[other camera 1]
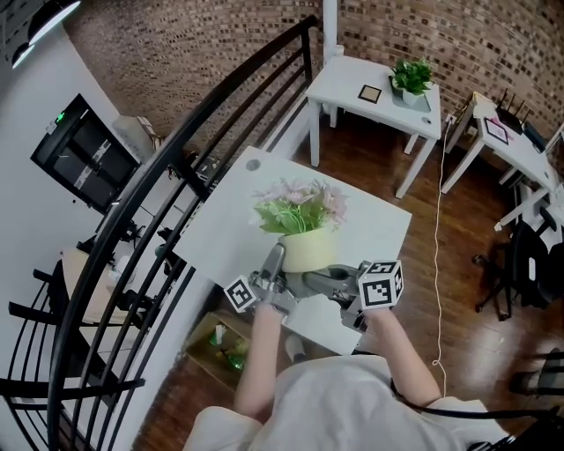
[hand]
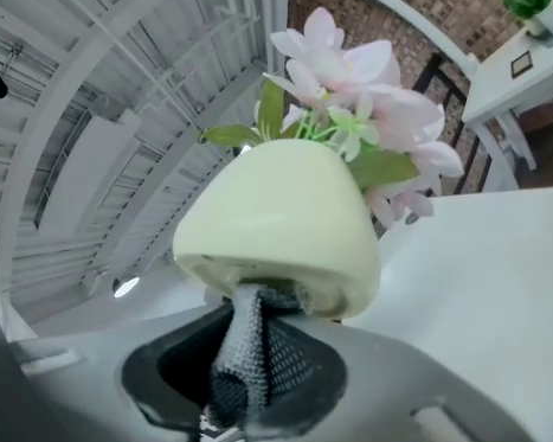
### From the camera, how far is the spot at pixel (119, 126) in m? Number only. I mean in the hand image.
1.07

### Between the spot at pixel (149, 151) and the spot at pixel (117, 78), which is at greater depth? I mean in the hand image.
spot at pixel (149, 151)

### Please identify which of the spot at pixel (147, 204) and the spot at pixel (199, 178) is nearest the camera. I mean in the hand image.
spot at pixel (147, 204)

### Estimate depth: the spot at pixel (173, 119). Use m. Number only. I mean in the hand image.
1.96

